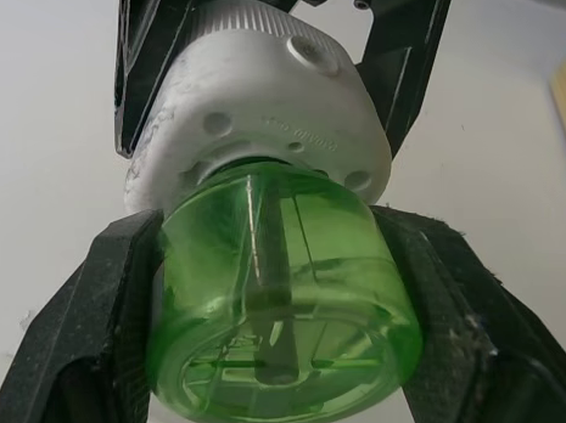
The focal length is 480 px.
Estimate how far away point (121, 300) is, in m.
0.07
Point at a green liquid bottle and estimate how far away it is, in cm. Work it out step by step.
Pixel: (272, 293)
Edge pixels: (162, 286), (413, 311)
Apparent size = sqrt((413 - 162)^2 + (311 - 286)^2) = 252 px
Real size ≈ 3.7 cm
Depth = focal length * real size / apparent size = 480 * 3.7 / 252 = 7.0 cm
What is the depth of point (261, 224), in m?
0.07
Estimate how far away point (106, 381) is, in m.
0.06
